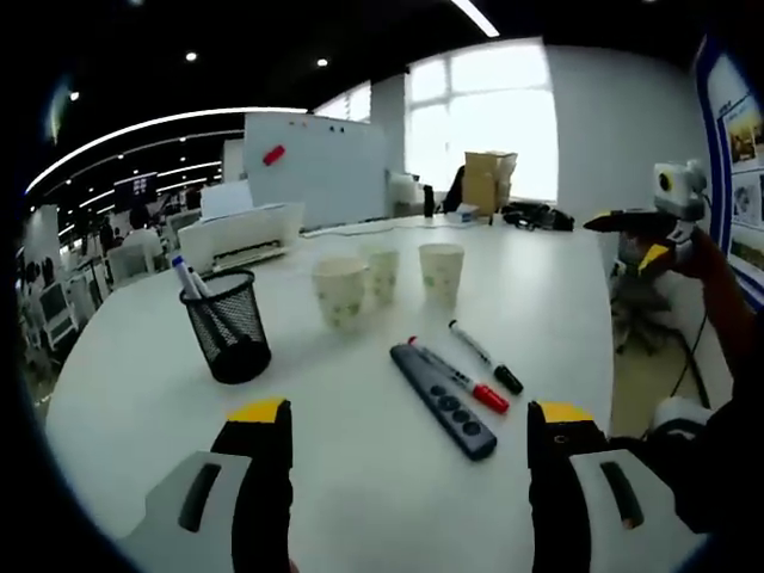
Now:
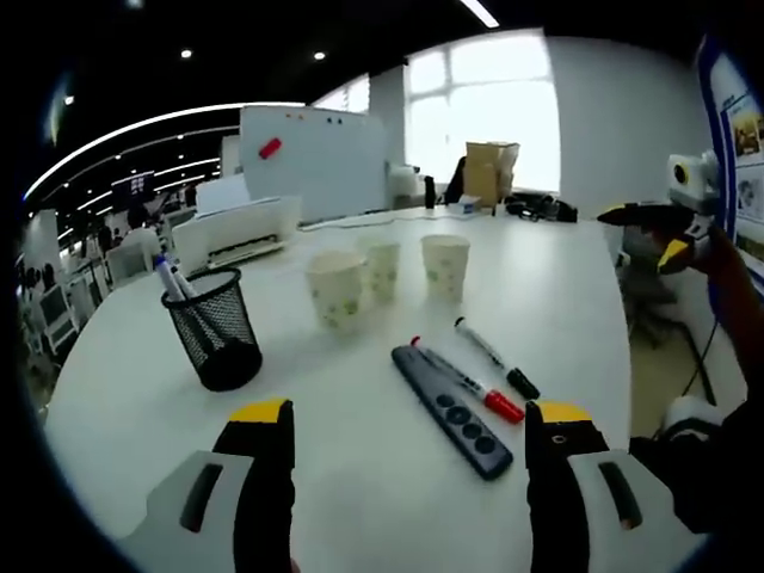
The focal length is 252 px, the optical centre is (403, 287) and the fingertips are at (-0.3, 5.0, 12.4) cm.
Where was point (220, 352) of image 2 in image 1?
[232, 348]
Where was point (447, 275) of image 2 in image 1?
[442, 280]
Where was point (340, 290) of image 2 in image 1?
[345, 293]
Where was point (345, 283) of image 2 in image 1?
[349, 287]
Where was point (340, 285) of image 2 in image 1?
[345, 288]
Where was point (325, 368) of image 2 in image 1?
[329, 363]
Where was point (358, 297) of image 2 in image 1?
[361, 300]
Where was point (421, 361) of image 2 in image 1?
[418, 358]
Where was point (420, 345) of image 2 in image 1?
[417, 344]
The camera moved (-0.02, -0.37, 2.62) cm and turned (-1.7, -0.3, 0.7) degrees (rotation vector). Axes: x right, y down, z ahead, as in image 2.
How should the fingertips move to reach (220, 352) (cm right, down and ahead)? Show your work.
In image 1: (232, 348)
Lens distortion: too large to triangulate
Estimated depth ≈ 17.4 cm
Right of the camera ≈ -16.2 cm
Down from the camera ≈ 5.8 cm
Offset = (right, down, depth) − fingertips = (-16.2, 5.8, 17.4) − (-0.3, 5.0, 12.4) = (-15.9, 0.8, 5.0) cm
If I closed now, would that point be between the fingertips? no
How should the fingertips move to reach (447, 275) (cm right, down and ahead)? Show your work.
In image 1: (442, 280)
Lens distortion: small
Without the rotation = (442, 280) rotated by (1.7, 0.3, -0.7) degrees = (443, 272)
Shift in x = 443 − 447 = -4 px, too small to triangulate
Estimated depth ≈ 33.3 cm
Right of the camera = (x − centre x) × depth / focal length = (447 − 403) × 33.3 / 252 = 5.8 cm
Down from the camera = (y − centre y) × depth / focal length = (275 − 287) × 33.3 / 252 = -1.6 cm
Offset = (right, down, depth) − fingertips = (5.8, -1.6, 33.3) − (-0.3, 5.0, 12.4) = (6.1, -6.6, 20.9) cm
If I closed now, would that point be between the fingertips? no
